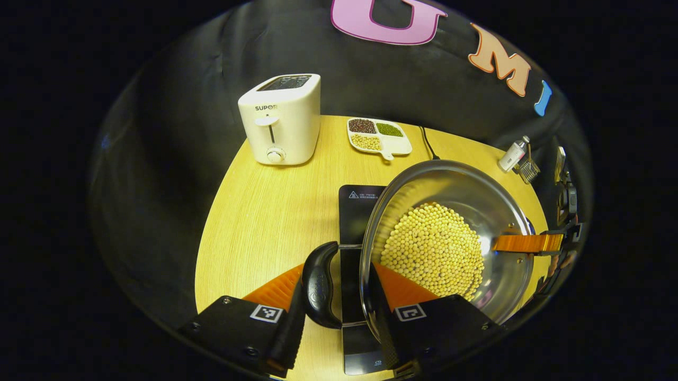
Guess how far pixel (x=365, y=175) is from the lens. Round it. 13 in
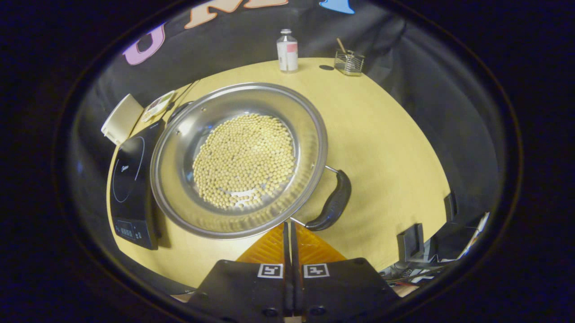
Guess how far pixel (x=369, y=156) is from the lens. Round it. 10 in
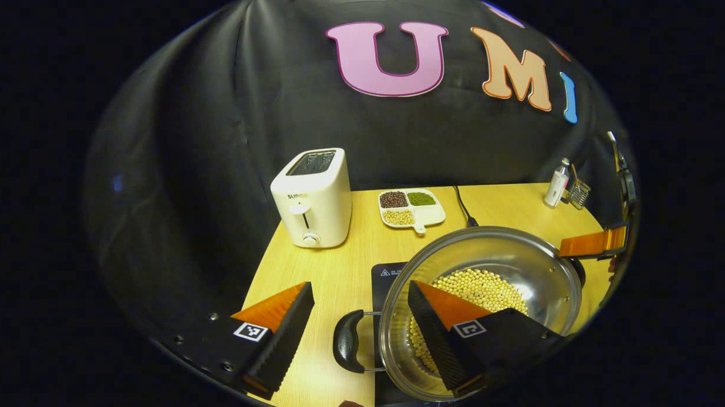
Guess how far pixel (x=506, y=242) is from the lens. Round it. 8 in
